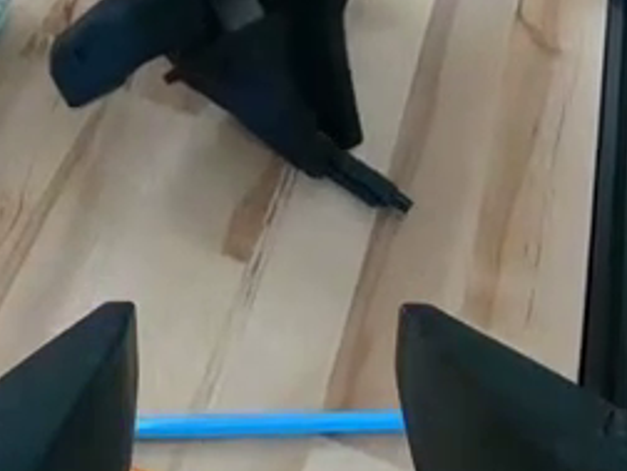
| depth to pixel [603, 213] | 38.8 centimeters. |
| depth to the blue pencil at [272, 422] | 28.9 centimeters. |
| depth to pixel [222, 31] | 31.4 centimeters. |
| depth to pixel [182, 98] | 36.1 centimeters. |
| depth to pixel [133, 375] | 10.3 centimeters. |
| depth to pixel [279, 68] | 33.2 centimeters. |
